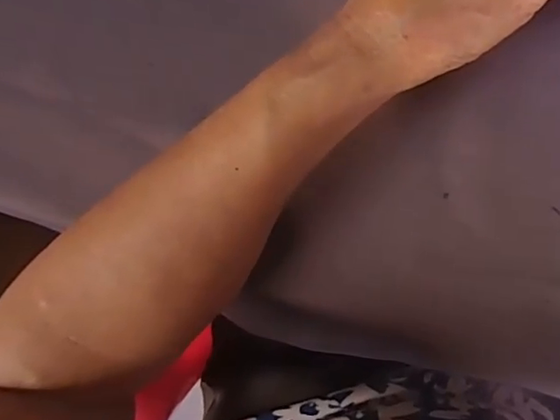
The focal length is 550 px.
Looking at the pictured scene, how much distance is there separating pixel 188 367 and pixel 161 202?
0.18 meters

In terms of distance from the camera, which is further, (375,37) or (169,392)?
(169,392)

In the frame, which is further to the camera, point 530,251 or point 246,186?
point 530,251

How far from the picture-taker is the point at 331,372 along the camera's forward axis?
0.37 meters

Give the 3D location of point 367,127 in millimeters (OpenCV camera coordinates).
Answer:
(41, -38, 251)

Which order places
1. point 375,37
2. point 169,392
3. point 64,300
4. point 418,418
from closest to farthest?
point 375,37 < point 64,300 < point 418,418 < point 169,392

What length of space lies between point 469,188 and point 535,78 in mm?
58

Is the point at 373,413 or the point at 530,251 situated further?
the point at 373,413

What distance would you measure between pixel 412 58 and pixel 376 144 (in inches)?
2.79

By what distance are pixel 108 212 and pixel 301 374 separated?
18.4 cm

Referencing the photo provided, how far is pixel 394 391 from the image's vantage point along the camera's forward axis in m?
0.35

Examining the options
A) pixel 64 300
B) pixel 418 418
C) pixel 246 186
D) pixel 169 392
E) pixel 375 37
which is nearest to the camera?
pixel 375 37

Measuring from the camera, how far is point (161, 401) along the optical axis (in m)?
0.35

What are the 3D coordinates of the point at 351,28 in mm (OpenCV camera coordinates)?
(26, -64, 192)

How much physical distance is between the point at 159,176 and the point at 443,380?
23.1 centimetres

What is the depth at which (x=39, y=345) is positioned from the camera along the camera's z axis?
0.816ft

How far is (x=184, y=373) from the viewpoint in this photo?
37.4 centimetres

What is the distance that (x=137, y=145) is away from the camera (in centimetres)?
29.4

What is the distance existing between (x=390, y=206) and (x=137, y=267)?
115mm

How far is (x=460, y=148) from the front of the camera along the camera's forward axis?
0.817 feet

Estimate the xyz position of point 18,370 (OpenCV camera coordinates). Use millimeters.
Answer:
(-108, 67, 252)

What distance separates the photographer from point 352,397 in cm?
35.2

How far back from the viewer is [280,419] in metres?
0.36
